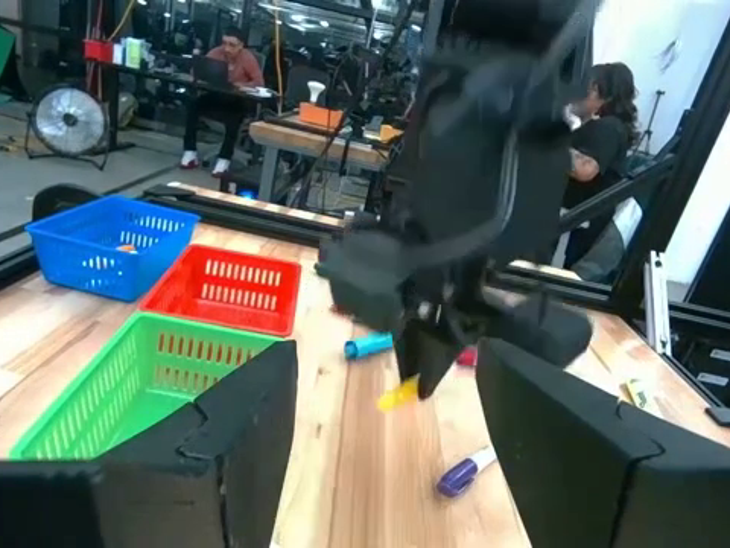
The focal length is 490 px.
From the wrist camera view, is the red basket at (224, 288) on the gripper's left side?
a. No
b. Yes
b
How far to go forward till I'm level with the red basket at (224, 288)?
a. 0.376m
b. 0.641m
a
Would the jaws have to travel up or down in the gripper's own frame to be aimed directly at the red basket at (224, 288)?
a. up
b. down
b
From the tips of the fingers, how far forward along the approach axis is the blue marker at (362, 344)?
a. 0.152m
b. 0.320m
b
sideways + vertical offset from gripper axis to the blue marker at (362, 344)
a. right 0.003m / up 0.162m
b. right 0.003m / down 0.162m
b
